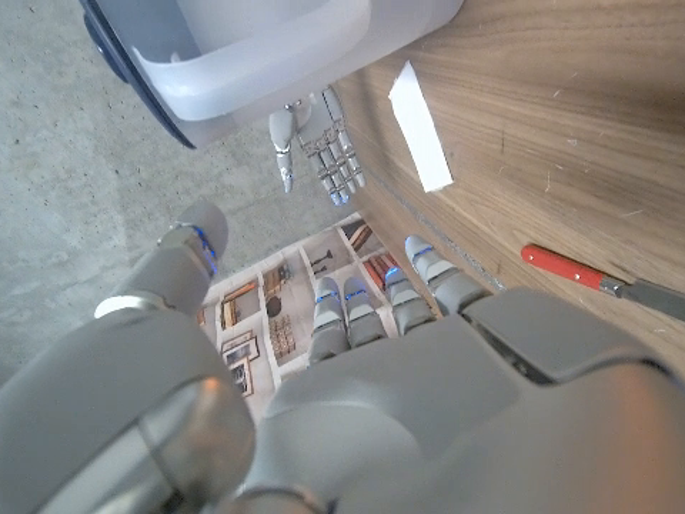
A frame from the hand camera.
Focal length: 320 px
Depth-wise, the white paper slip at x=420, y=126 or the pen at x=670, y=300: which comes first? The pen.
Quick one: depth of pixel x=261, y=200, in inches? 42.1 inches.
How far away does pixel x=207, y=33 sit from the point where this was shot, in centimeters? 19.2 centimeters.
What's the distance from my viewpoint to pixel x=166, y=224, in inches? 39.8 inches.
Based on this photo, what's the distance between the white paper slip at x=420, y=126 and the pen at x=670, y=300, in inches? 13.1 inches.
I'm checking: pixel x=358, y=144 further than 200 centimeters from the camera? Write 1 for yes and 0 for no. 0
